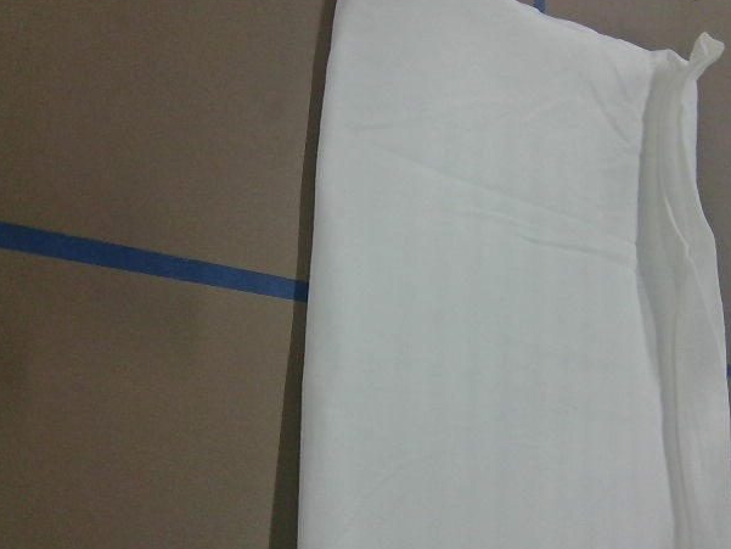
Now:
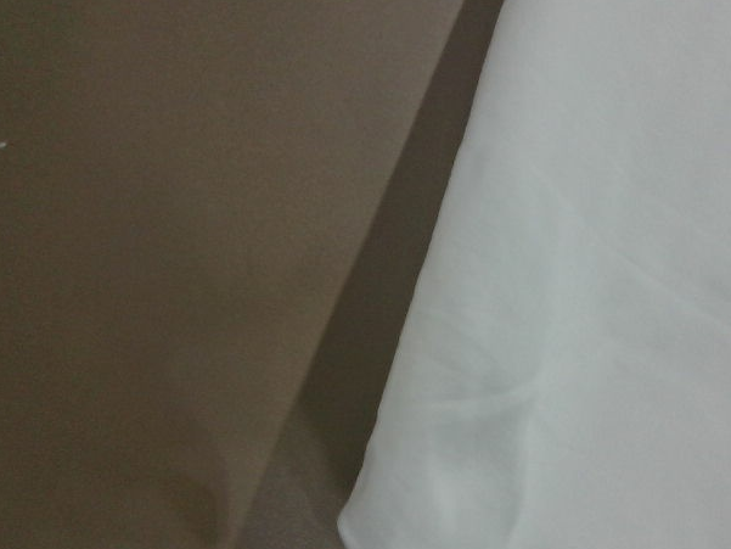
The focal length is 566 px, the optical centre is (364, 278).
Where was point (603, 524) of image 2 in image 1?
out of view
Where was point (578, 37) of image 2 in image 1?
[360, 543]
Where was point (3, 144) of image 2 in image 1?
out of view
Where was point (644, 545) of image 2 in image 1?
out of view
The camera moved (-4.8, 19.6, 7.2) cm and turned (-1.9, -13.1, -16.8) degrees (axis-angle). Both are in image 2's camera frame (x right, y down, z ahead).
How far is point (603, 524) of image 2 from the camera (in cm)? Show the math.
In image 1: out of view, so can't triangulate
Depth ≈ 19.1 cm
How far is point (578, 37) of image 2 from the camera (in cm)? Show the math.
In image 1: (360, 543)
Lens distortion: small
Without the rotation = (360, 543) rotated by (1.9, 13.1, 16.8) degrees = (414, 529)
Shift in y = 529 − 37 = 492 px
Pixels from centre = 529 − 278 = 251 px
Depth = (focal length × move down − pixels from centre × move ahead) / shift = (566 × 19.6 − 251 × 7.2) / 492 = (11093.6 − 1807.2) / 492 = 9286.4 / 492 = 18.9 cm
